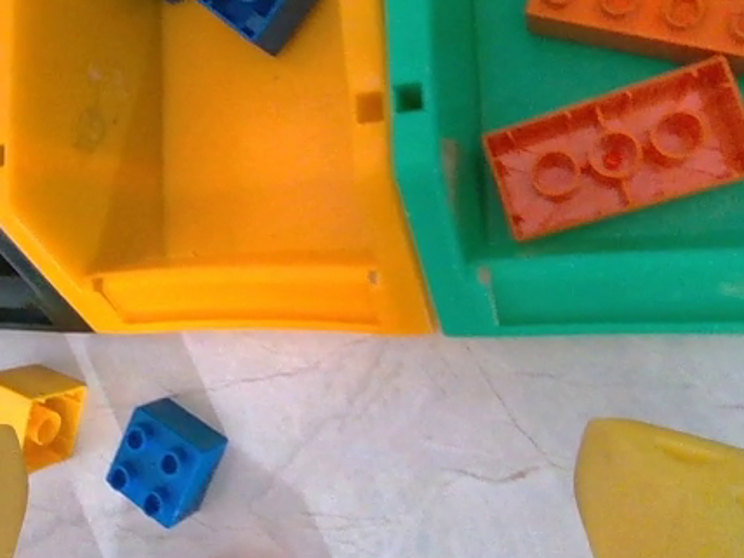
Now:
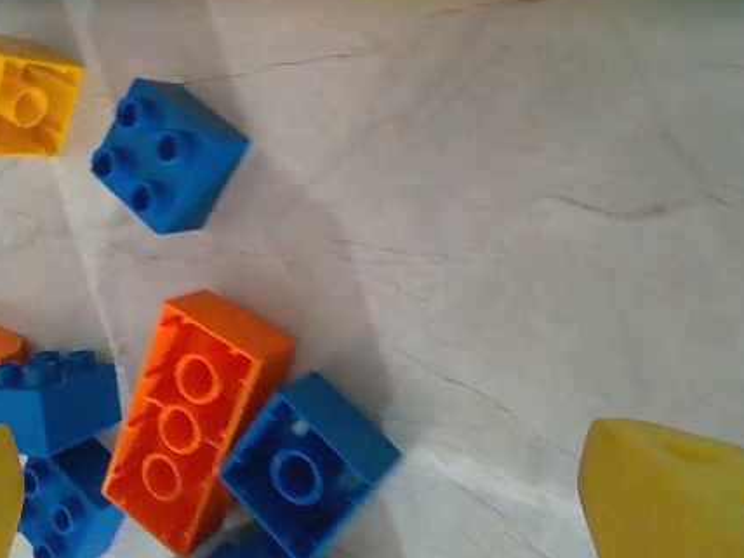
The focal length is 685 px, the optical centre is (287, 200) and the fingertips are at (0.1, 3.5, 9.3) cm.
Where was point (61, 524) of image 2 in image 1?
out of view
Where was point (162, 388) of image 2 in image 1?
out of view
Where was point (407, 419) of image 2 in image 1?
out of view
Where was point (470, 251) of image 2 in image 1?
[402, 514]
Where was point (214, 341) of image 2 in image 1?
out of view
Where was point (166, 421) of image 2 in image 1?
out of view
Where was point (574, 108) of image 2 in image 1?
[453, 406]
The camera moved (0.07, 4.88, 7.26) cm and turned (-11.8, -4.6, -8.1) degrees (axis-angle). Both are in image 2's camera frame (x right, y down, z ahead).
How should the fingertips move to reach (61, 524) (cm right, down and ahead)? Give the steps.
In image 1: out of view, so can't triangulate
Estimated depth: about 20.5 cm
Right of the camera = (x - centre x) * depth / focal length = (61 - 287) * 20.5 / 685 = -6.8 cm
Down from the camera = (y - centre y) * depth / focal length = (524 - 200) * 20.5 / 685 = 9.7 cm
From the fingertips = (right, down, depth) - fingertips = (-6.8, 9.7, 20.5) - (0.1, 3.5, 9.3) = (-6.9, 6.2, 11.2) cm
Between the fingers? no
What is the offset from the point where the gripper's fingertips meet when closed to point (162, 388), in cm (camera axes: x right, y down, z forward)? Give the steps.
In image 1: out of view, so can't triangulate
Estimated depth: about 18.7 cm
Right of the camera = (x - centre x) * depth / focal length = (162 - 287) * 18.7 / 685 = -3.4 cm
Down from the camera = (y - centre y) * depth / focal length = (388 - 200) * 18.7 / 685 = 5.1 cm
From the fingertips = (right, down, depth) - fingertips = (-3.4, 5.1, 18.7) - (0.1, 3.5, 9.3) = (-3.5, 1.6, 9.4) cm
Between the fingers? no
